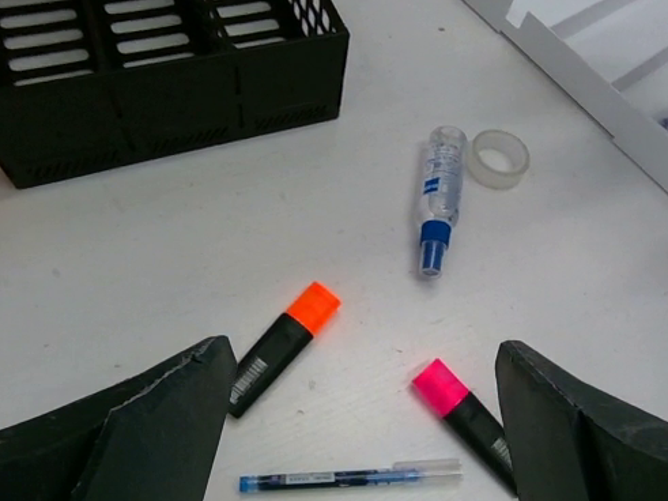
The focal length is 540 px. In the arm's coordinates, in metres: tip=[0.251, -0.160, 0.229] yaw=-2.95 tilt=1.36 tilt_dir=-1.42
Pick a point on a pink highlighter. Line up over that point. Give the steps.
Pink highlighter: pixel (463, 419)
Where the gripper would land: (308, 468)
Offset right in the image ≈ 0.099 m
Offset up in the image ≈ 0.031 m
Image right, in the arm's axes = (cos(yaw), sin(yaw)) = (cos(-2.95), sin(-2.95)) = (-0.982, -0.190)
Image up, in the arm's axes = (-sin(yaw), cos(yaw)) = (0.190, -0.982)
Move = offset right × image right + offset up × image up = 0.099 × (-0.982, -0.190) + 0.031 × (0.190, -0.982) = (-0.091, -0.049) m
Goal = tip + move = (0.251, -0.160) + (-0.091, -0.049) = (0.160, -0.209) m
Length of the move = √((-0.091)² + (-0.049)²) = 0.103 m
Lined up to begin with (within 0.02 m)? 0.103 ≥ 0.02, so no
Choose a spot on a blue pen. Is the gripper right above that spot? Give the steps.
Blue pen: pixel (351, 475)
Where the gripper would land: (308, 468)
Offset right in the image ≈ 0.027 m
Offset up in the image ≈ -0.005 m
Image right, in the arm's axes = (cos(yaw), sin(yaw)) = (cos(-2.95), sin(-2.95)) = (-0.982, -0.190)
Image up, in the arm's axes = (-sin(yaw), cos(yaw)) = (0.190, -0.982)
Move = offset right × image right + offset up × image up = 0.027 × (-0.982, -0.190) + (-0.005) × (0.190, -0.982) = (-0.027, 0.000) m
Goal = tip + move = (0.251, -0.160) + (-0.027, 0.000) = (0.224, -0.160) m
Length of the move = √((-0.027)² + 0.000²) = 0.027 m
Lined up (within 0.02 m)? 0.027 ≥ 0.02, so no
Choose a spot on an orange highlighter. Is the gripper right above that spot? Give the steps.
Orange highlighter: pixel (283, 345)
Where the gripper would land: (308, 468)
Offset right in the image ≈ -0.022 m
Offset up in the image ≈ 0.075 m
Image right, in the arm's axes = (cos(yaw), sin(yaw)) = (cos(-2.95), sin(-2.95)) = (-0.982, -0.190)
Image up, in the arm's axes = (-sin(yaw), cos(yaw)) = (0.190, -0.982)
Move = offset right × image right + offset up × image up = -0.022 × (-0.982, -0.190) + 0.075 × (0.190, -0.982) = (0.036, -0.069) m
Goal = tip + move = (0.251, -0.160) + (0.036, -0.069) = (0.287, -0.229) m
Length of the move = √(0.036² + (-0.069)²) = 0.078 m
Lined up (within 0.02 m)? 0.078 ≥ 0.02, so no
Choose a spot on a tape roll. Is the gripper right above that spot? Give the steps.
Tape roll: pixel (498, 158)
Where the gripper would land: (308, 468)
Offset right in the image ≈ 0.147 m
Offset up in the image ≈ 0.263 m
Image right, in the arm's axes = (cos(yaw), sin(yaw)) = (cos(-2.95), sin(-2.95)) = (-0.982, -0.190)
Image up, in the arm's axes = (-sin(yaw), cos(yaw)) = (0.190, -0.982)
Move = offset right × image right + offset up × image up = 0.147 × (-0.982, -0.190) + 0.263 × (0.190, -0.982) = (-0.094, -0.286) m
Goal = tip + move = (0.251, -0.160) + (-0.094, -0.286) = (0.157, -0.446) m
Length of the move = √((-0.094)² + (-0.286)²) = 0.301 m
Lined up (within 0.02 m)? 0.301 ≥ 0.02, so no
